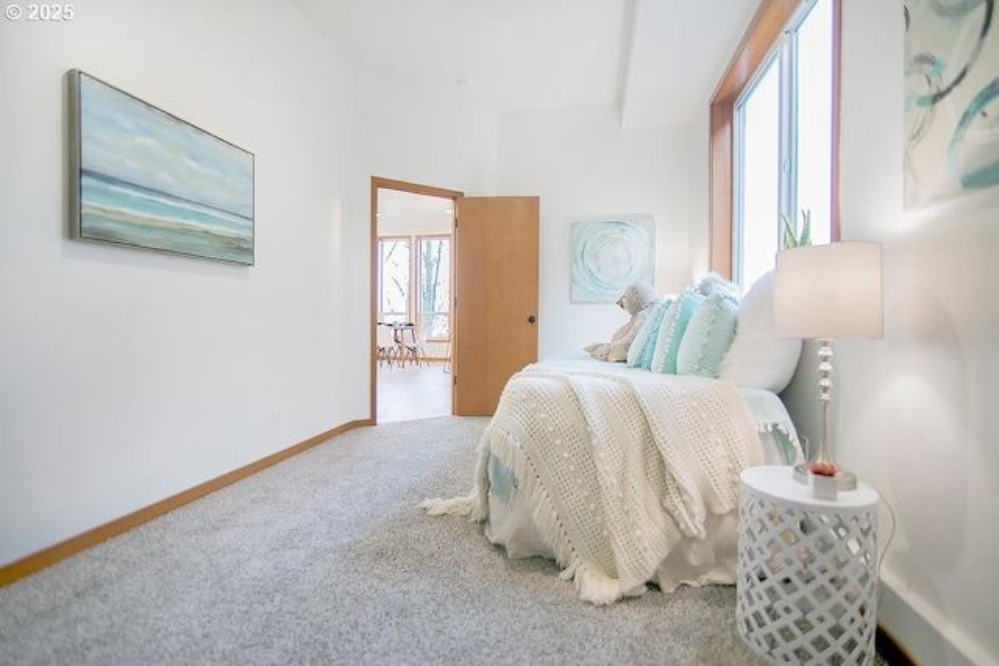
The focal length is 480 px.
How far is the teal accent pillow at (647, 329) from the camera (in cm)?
242.4
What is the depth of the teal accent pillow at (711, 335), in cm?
190.1
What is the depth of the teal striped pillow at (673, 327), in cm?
212.7
